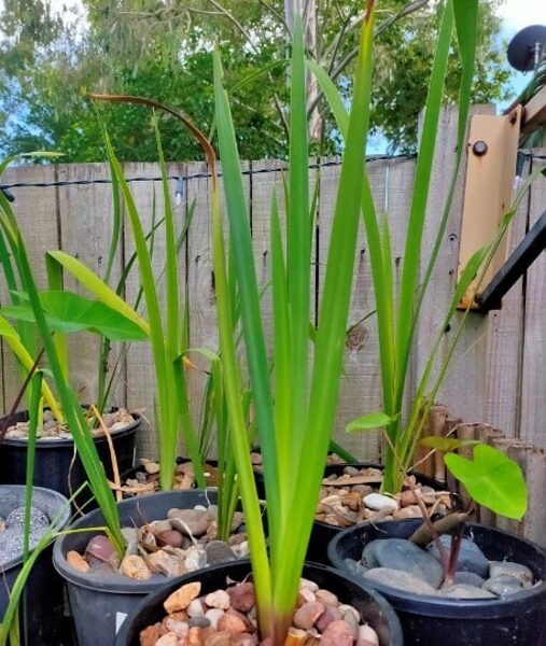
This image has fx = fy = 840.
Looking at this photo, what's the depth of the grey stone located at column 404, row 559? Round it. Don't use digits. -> seventy-six centimetres
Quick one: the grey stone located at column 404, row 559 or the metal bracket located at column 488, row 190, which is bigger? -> the metal bracket
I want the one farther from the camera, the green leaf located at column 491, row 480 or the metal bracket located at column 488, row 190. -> the metal bracket
